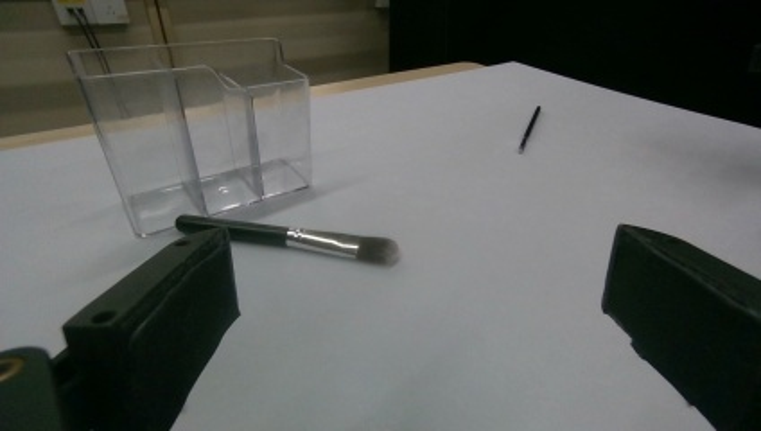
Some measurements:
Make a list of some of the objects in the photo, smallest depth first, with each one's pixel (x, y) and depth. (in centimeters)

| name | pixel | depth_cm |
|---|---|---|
| clear plastic organizer | [218, 126] | 23.5 |
| black makeup brush | [376, 250] | 23.8 |

